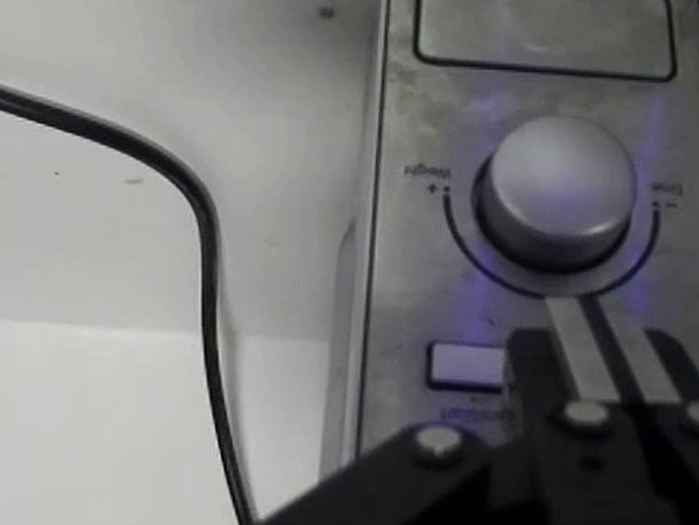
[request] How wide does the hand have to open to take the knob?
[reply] 0.031 m
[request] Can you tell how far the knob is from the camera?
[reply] 0.205 m
